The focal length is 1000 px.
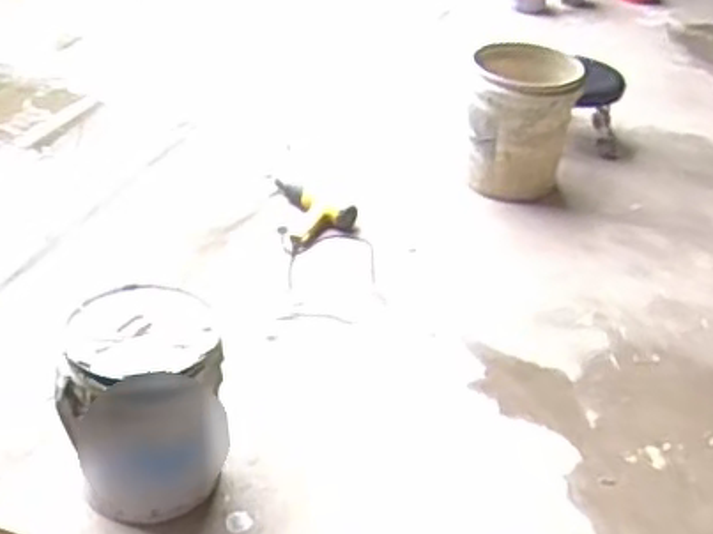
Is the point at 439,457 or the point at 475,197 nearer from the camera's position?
the point at 439,457

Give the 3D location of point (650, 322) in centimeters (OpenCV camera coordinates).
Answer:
(67.7, 12.8, 230.4)

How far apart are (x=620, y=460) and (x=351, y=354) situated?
61.8 centimetres

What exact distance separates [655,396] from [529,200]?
919 mm

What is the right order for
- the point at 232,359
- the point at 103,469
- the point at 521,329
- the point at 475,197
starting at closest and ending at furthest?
the point at 103,469 → the point at 232,359 → the point at 521,329 → the point at 475,197

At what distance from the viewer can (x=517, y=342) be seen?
2.27m

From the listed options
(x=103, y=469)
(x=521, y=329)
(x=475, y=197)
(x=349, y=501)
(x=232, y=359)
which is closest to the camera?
(x=103, y=469)

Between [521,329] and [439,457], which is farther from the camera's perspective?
[521,329]

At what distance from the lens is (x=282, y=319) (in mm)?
2259

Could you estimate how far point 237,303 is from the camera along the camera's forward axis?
7.429ft

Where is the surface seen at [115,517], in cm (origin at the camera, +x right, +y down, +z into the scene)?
(-41.4, 43.1, 172.0)

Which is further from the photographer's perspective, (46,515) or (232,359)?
(232,359)

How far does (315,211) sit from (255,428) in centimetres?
80.7

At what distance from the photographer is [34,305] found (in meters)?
2.26

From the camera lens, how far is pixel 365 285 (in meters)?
2.41

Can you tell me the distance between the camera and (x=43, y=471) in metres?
1.83

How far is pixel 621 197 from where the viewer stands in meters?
2.89

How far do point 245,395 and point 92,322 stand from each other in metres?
0.41

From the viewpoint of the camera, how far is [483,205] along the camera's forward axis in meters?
2.78

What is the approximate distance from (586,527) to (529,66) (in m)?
1.29

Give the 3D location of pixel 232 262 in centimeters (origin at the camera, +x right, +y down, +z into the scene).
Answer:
(-29.7, -1.1, 239.3)

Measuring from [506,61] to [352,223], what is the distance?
59.6cm

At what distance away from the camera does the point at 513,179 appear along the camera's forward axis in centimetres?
273.1
